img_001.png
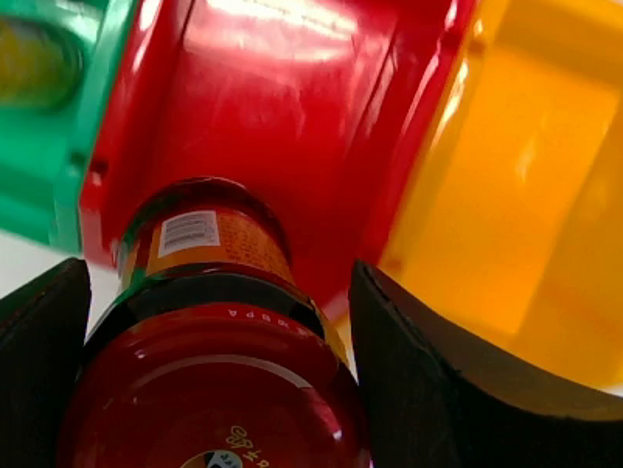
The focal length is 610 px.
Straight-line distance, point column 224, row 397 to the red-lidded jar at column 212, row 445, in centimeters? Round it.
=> 1
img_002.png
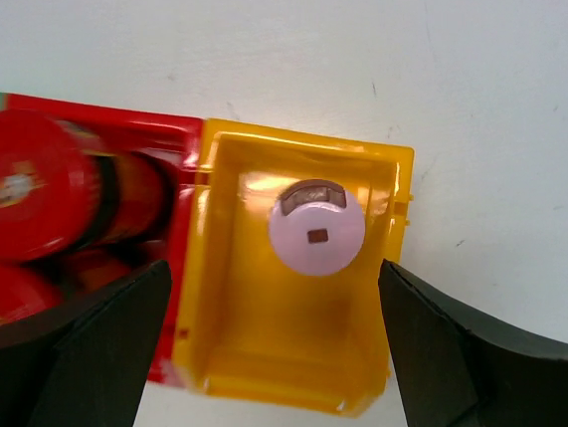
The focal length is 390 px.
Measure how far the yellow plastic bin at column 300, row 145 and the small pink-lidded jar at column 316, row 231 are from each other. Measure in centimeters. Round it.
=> 6
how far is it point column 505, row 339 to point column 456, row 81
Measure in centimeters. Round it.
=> 27
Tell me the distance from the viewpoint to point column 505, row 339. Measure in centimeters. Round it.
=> 7
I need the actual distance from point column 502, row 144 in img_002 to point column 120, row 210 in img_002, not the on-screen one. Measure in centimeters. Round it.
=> 27
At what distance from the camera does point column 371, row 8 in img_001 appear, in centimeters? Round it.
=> 30
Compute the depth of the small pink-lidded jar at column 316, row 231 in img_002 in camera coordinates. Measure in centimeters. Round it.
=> 18
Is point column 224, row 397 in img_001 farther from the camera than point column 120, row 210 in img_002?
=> nope
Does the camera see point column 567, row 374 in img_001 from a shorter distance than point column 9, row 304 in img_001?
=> nope
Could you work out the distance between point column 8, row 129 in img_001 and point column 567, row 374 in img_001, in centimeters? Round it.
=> 30
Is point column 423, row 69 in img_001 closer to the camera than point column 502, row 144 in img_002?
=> yep
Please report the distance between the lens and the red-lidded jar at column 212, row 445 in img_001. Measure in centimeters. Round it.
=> 12
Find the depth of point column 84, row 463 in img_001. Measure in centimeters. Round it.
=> 11
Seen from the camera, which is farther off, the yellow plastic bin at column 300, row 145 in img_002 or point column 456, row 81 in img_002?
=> point column 456, row 81 in img_002
